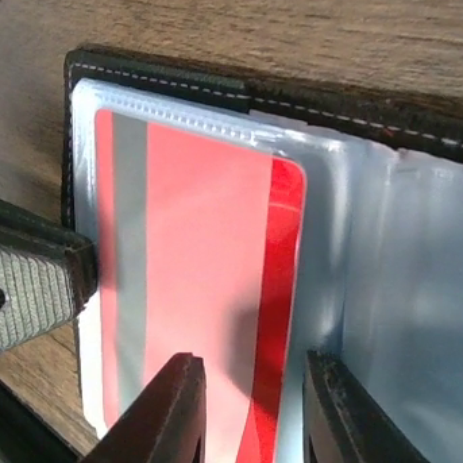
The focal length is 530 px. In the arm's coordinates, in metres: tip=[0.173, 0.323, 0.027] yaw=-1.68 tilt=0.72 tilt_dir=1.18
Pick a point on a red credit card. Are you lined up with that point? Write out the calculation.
Red credit card: at (199, 212)
Spot straight below the gripper: (260, 381)
Offset right in the image: about -0.013 m
Offset up in the image: about 0.030 m
Image right, in the arm's axes = (cos(yaw), sin(yaw)) = (cos(-1.68), sin(-1.68)) = (-0.109, -0.994)
Image up, in the arm's axes = (-sin(yaw), cos(yaw)) = (0.994, -0.109)
Move = offset right * image right + offset up * image up = -0.013 * (-0.109, -0.994) + 0.030 * (0.994, -0.109) = (0.031, 0.010) m
Goal = tip + move = (0.173, 0.323) + (0.031, 0.010) = (0.204, 0.333) m
Distance to move = sqrt(0.031^2 + 0.010^2) = 0.033 m
Lined up (within 0.02 m)? 0.033 >= 0.02, so no
